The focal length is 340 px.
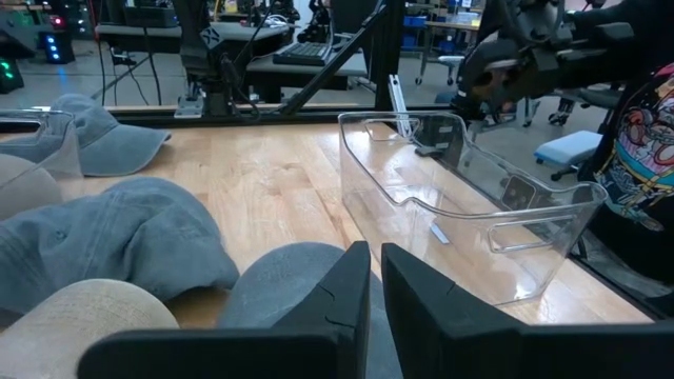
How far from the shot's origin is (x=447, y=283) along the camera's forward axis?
0.074m

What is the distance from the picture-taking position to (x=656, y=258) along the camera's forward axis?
1.367 feet

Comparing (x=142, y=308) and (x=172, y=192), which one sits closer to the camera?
(x=142, y=308)

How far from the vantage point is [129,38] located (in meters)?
1.023

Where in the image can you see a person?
(643,137)

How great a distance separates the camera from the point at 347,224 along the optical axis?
0.414 meters

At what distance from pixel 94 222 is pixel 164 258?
0.210ft

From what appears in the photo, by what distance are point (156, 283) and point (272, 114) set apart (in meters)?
0.519

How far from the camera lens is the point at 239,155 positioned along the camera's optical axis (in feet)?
1.872

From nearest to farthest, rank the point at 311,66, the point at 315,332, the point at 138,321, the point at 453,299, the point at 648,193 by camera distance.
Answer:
the point at 315,332 → the point at 453,299 → the point at 138,321 → the point at 648,193 → the point at 311,66

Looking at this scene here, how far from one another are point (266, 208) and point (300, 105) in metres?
0.376

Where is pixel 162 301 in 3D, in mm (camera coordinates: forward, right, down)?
(265, -139, 85)

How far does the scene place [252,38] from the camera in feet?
3.291

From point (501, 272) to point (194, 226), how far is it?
11.18 inches

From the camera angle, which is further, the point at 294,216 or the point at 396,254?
the point at 294,216

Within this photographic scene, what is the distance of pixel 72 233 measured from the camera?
0.260 meters

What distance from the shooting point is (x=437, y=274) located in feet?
0.262

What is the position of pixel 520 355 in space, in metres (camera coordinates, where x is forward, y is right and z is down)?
(0.037, 0.020, 0.018)
